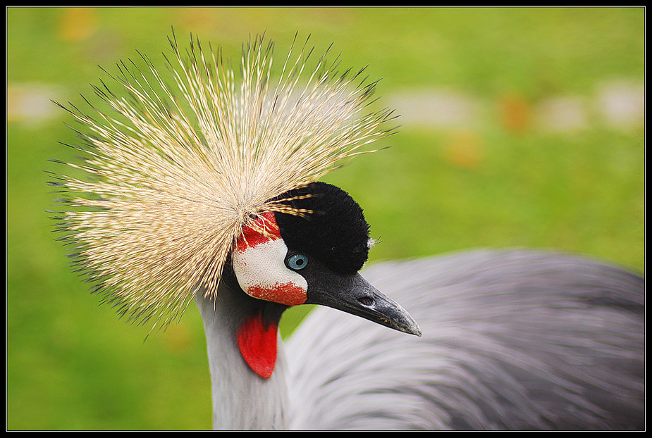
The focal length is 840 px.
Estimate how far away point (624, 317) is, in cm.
58.5
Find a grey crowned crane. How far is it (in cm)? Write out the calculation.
Position in the image: (309, 244)
Edges: (68, 109), (643, 426)
Apparent size = √((643 − 68)² + (426 − 109)²) = 657 px
True size ≈ 37.0 cm
Distance from the camera = focal length × true size ÷ apparent size = 840 × 37.0 ÷ 657 = 47.3 cm
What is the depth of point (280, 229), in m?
0.433
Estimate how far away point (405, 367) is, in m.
0.563
